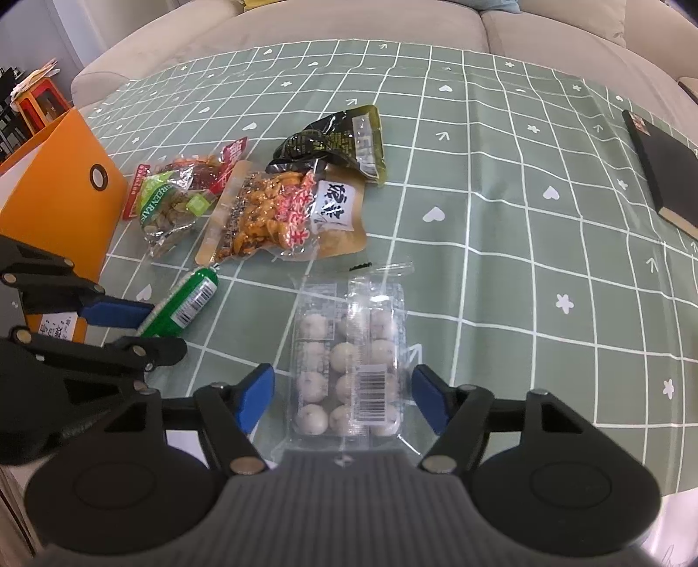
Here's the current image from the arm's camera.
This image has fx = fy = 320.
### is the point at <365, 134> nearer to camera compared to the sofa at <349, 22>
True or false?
True.

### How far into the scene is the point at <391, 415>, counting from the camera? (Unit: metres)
0.125 metres.

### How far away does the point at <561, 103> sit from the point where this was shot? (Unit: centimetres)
28.5 centimetres.

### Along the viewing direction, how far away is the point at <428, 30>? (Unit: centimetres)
41.3 centimetres.

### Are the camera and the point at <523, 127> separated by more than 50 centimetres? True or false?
False.

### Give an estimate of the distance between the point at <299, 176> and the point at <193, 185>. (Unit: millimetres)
86 millimetres.

